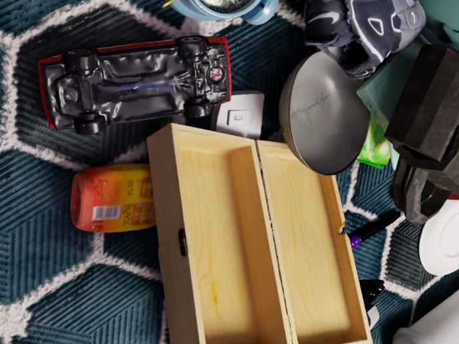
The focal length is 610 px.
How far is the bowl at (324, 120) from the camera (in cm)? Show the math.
Edge pixels: (321, 51), (321, 174)
Real span ~ 15.0 cm
Apparent span = 174 - 51 = 123 px
Distance = focal length * real span / apparent span = 610 * 15.0 / 123 = 74.4 cm
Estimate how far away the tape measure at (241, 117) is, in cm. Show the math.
Edge pixels: (211, 114), (263, 114)
Real span ~ 6.0 cm
Apparent span = 263 - 211 = 52 px
Distance = focal length * real span / apparent span = 610 * 6.0 / 52 = 70.4 cm
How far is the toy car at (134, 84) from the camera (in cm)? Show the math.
Edge pixels: (41, 97), (231, 76)
Real span ~ 19.5 cm
Apparent span = sqrt((231 - 41)**2 + (97 - 76)**2) = 191 px
Distance = focal length * real span / apparent span = 610 * 19.5 / 191 = 62.3 cm
